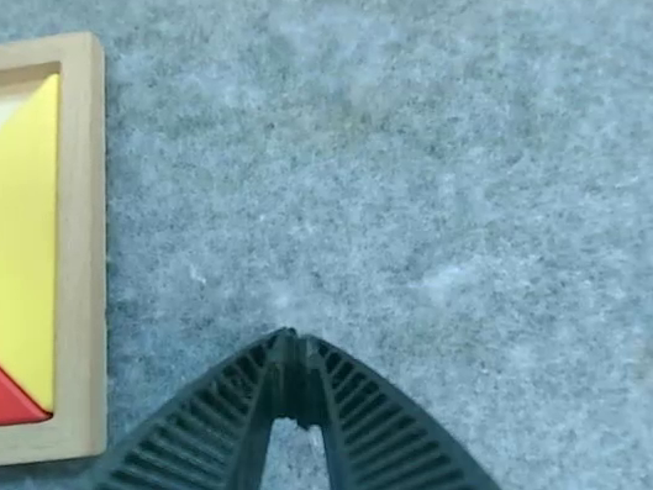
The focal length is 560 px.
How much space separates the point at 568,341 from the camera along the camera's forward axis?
139 mm

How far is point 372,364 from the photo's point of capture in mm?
143

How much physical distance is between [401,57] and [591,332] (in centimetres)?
9.2

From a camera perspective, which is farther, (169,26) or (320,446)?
(169,26)

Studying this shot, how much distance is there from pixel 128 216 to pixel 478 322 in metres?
0.10

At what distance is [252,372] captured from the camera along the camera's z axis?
11.3 cm

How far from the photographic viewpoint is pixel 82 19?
178 millimetres

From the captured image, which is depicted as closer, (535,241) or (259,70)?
(535,241)

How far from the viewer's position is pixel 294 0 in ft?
0.56

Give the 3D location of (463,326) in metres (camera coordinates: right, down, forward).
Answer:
(0.035, 0.021, 0.143)

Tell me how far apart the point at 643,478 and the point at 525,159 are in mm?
83

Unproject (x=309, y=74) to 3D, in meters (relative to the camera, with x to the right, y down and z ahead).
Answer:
(-0.005, -0.050, 0.164)

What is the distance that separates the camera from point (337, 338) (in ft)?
0.48

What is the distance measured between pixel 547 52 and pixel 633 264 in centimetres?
6.4

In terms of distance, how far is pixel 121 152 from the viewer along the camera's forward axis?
16.5cm

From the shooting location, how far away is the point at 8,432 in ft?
0.46

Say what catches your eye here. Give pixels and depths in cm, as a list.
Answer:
- tray [79, 242]: 15.1 cm
